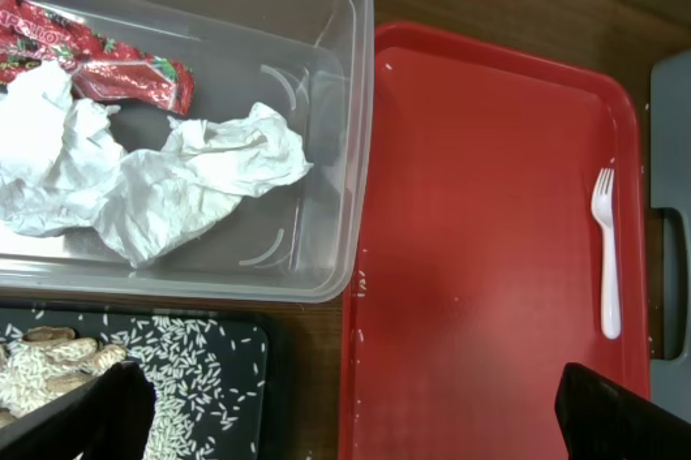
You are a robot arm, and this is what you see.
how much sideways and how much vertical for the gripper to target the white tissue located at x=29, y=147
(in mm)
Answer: Left 184 millimetres, then up 13 millimetres.
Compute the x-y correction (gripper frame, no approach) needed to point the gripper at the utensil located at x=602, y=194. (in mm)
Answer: Right 235 millimetres, then down 68 millimetres.
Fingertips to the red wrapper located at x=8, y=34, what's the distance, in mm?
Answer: 297 millimetres.
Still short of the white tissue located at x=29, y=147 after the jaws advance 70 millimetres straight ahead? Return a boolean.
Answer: True
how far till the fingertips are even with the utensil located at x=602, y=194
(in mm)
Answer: 306 millimetres.
